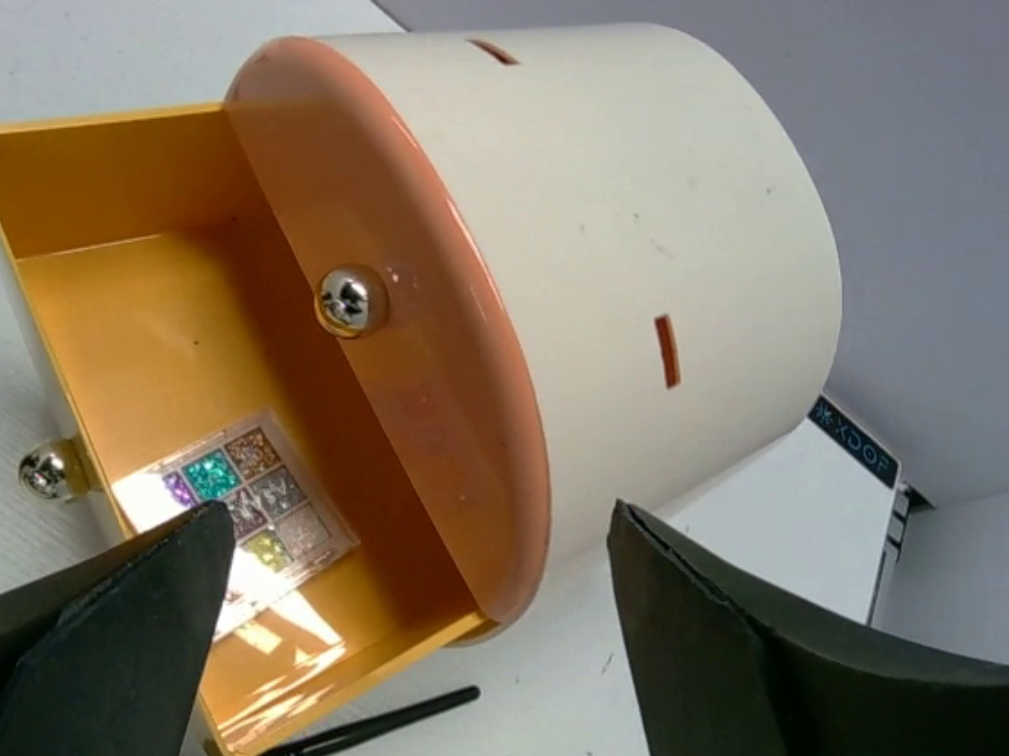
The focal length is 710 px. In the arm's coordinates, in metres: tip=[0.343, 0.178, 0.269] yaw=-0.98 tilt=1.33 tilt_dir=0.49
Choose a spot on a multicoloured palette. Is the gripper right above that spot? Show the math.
Multicoloured palette: pixel (291, 534)
Where the gripper would land: (284, 628)
Gap right in the picture ~ -0.002 m
Gap up in the picture ~ 0.037 m
Picture right, in the arm's axes = (cos(yaw), sin(yaw)) = (cos(-0.98), sin(-0.98)) = (0.557, -0.830)
Picture up, in the arm's axes = (-sin(yaw), cos(yaw)) = (0.830, 0.557)
Move = gap right * picture right + gap up * picture up = -0.002 * (0.557, -0.830) + 0.037 * (0.830, 0.557) = (0.030, 0.022) m
Target = tip + move = (0.343, 0.178) + (0.030, 0.022) = (0.373, 0.200) m
Distance to move = sqrt(0.030**2 + 0.022**2) = 0.037 m
Lined up (within 0.02 m)? 0.037 >= 0.02, so no
